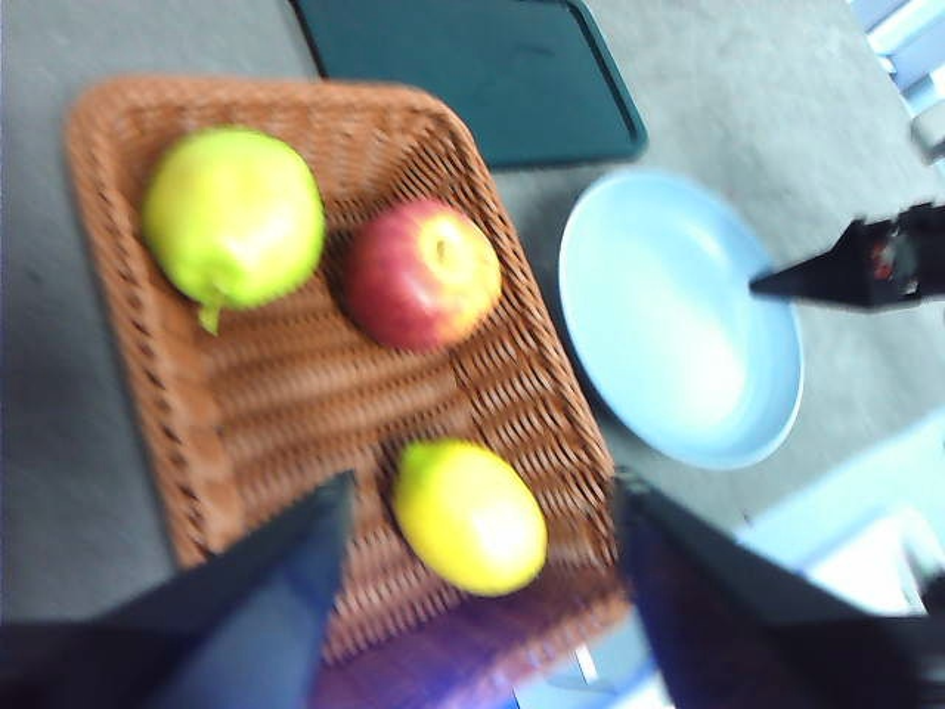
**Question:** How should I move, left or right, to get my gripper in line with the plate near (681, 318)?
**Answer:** right

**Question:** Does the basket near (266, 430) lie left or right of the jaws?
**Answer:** left

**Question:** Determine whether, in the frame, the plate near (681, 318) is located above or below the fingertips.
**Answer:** Above

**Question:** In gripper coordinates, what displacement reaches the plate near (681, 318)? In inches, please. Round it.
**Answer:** right: 6, down: 3, forward: 14

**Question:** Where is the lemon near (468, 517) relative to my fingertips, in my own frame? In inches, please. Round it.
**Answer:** left: 0, down: 4, forward: 5

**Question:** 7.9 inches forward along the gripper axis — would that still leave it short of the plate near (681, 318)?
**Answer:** Yes

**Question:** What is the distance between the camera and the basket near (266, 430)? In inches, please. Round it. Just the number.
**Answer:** 12

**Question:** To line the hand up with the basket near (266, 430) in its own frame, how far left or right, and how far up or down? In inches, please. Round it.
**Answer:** left: 4, down: 3

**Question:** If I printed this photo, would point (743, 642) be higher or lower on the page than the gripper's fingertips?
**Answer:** Lower

